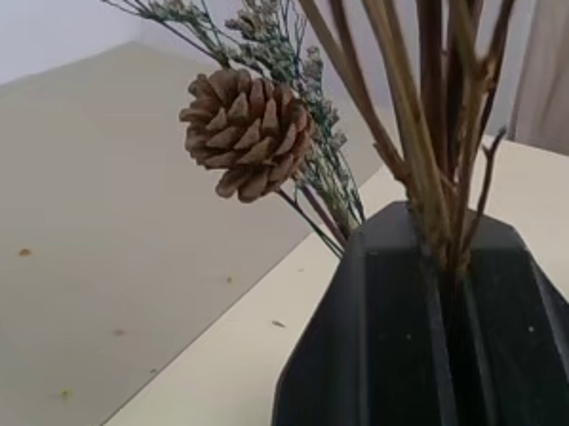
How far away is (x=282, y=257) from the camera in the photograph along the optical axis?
527 millimetres

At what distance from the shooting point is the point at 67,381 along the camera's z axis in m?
0.415

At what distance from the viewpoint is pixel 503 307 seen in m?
0.070

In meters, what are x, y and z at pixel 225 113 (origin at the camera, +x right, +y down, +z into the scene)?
(-0.016, -0.028, 0.208)

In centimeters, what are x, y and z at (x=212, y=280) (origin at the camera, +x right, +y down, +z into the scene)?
(-4.6, 4.4, 50.1)

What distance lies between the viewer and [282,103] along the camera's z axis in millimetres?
213

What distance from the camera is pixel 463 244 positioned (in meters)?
0.078

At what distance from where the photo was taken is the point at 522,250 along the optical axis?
3.02 inches

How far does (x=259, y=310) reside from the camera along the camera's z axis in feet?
1.564

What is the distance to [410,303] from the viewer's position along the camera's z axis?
7.1 cm

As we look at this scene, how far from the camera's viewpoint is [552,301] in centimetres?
7.2

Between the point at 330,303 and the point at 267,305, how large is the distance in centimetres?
41.0

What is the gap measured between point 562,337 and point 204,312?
41.2cm

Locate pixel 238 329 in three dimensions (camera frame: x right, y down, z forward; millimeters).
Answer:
(-26, 70, 460)
